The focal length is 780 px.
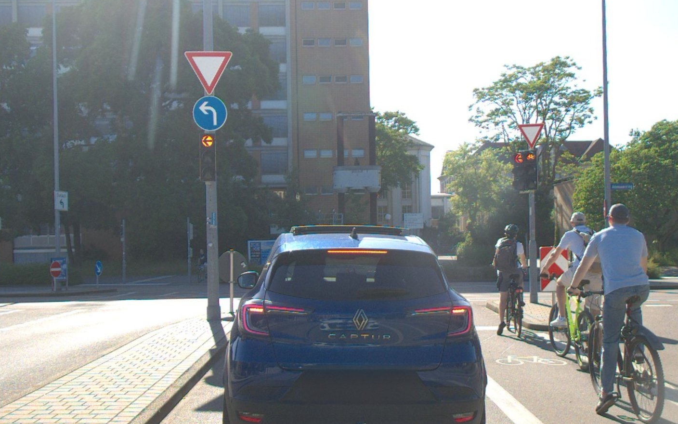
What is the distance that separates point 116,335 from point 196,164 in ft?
173

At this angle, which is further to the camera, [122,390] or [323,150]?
[323,150]

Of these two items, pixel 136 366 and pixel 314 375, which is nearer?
pixel 314 375

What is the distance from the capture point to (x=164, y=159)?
51111mm

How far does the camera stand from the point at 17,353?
1092cm

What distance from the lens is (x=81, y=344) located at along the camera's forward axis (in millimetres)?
11650

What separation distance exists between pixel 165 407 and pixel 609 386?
153 inches

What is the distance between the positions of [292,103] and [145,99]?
29.7 metres

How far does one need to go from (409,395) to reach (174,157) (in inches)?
1904

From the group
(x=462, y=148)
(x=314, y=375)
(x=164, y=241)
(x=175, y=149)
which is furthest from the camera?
(x=462, y=148)

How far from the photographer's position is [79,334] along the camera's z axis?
1323 centimetres

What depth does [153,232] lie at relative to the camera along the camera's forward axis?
5148cm

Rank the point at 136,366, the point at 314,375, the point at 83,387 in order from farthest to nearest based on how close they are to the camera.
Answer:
1. the point at 136,366
2. the point at 83,387
3. the point at 314,375

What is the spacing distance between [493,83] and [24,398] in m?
63.7

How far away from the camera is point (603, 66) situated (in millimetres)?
25666

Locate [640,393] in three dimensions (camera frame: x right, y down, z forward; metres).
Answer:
(2.76, 1.59, 7.04)

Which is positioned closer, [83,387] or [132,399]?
[132,399]

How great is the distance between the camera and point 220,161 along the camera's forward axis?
53607 mm

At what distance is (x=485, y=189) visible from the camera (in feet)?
249

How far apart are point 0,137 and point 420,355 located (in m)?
51.0

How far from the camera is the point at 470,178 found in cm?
7621

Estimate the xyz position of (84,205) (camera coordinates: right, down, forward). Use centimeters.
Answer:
(-1676, -37, 5163)

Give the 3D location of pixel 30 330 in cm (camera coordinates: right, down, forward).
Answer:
(-565, 207, 1427)
